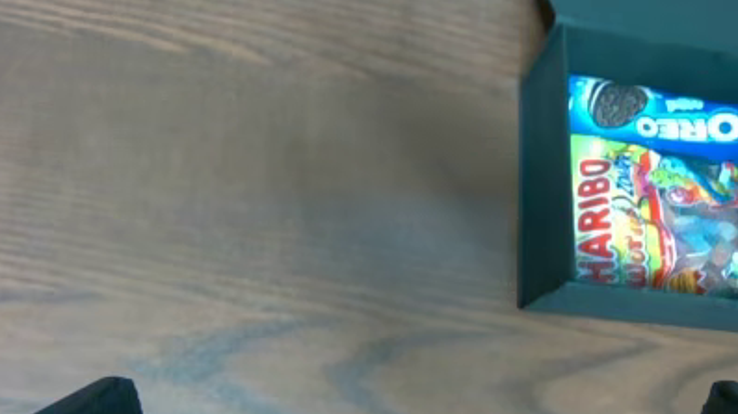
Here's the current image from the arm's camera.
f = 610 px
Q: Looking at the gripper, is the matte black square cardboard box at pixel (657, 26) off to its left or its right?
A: right
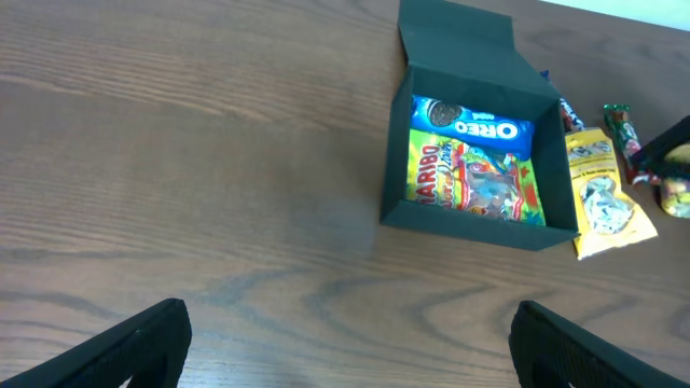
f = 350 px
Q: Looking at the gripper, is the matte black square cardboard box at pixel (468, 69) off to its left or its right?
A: right
